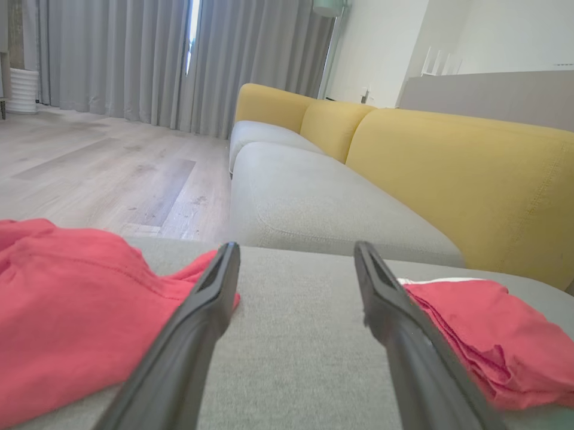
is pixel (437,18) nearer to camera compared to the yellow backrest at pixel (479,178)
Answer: No.
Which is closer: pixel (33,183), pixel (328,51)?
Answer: pixel (33,183)
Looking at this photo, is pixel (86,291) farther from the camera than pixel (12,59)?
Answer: No.
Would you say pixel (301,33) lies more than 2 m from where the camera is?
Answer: Yes.
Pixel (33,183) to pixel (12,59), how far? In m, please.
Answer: 1.86
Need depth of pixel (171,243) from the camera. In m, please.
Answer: 0.37
